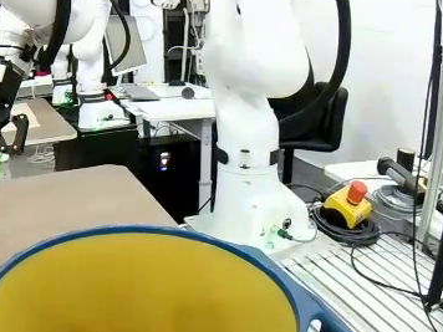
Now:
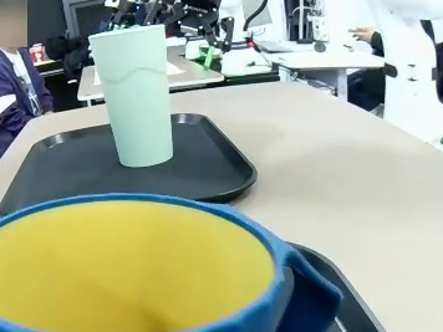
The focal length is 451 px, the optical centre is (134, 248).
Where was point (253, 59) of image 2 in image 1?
[110, 112]
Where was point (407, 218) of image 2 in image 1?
out of view
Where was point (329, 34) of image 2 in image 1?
[211, 69]
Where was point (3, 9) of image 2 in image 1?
out of view
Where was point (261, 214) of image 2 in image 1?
out of view
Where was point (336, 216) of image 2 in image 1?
out of view
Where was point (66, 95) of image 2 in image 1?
out of view
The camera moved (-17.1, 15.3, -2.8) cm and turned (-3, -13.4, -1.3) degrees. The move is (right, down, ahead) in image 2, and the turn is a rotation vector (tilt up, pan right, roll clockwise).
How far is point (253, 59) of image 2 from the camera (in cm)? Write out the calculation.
Same point in image 1: (110, 112)
Lens distortion: too large to triangulate
Estimated depth ≈ 173.4 cm
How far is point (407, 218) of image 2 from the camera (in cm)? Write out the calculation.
Same point in image 1: out of view, so can't triangulate
Estimated depth ≈ 33.3 cm
